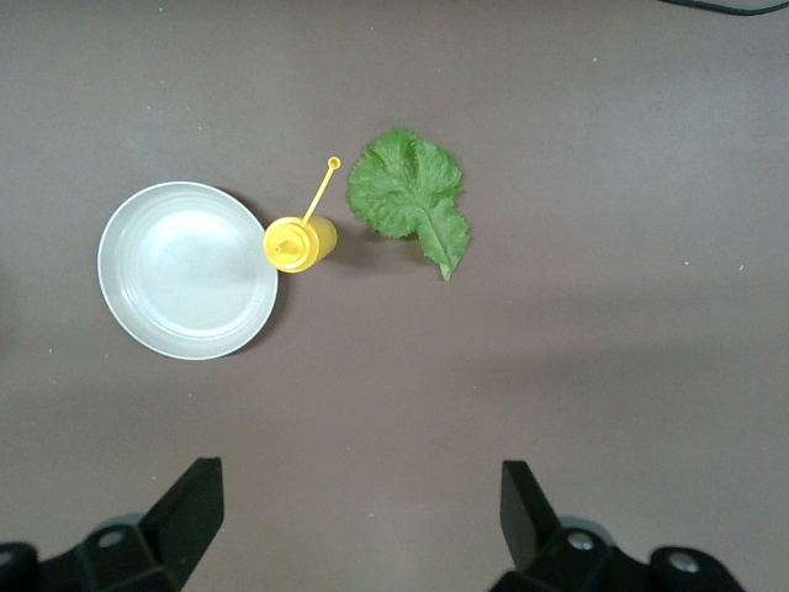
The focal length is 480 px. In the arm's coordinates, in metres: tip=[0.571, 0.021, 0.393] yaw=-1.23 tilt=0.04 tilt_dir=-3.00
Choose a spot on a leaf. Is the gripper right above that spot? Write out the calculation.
Leaf: pixel (403, 181)
Where the gripper would land: (387, 297)
Gap right in the picture ≈ 0.019 m
Gap up in the picture ≈ 0.129 m
Picture right, in the arm's axes = (cos(yaw), sin(yaw)) = (cos(-1.23), sin(-1.23)) = (0.334, -0.942)
Picture up, in the arm's axes = (-sin(yaw), cos(yaw)) = (0.942, 0.334)
Move = gap right × picture right + gap up × picture up = 0.019 × (0.334, -0.942) + 0.129 × (0.942, 0.334) = (0.128, 0.025) m
New position = tip + move = (0.571, 0.021) + (0.128, 0.025) = (0.699, 0.046) m
Length of the move = √(0.128² + 0.025²) = 0.130 m
Lined up (within 0.02 m)? 0.130 ≥ 0.02, so no
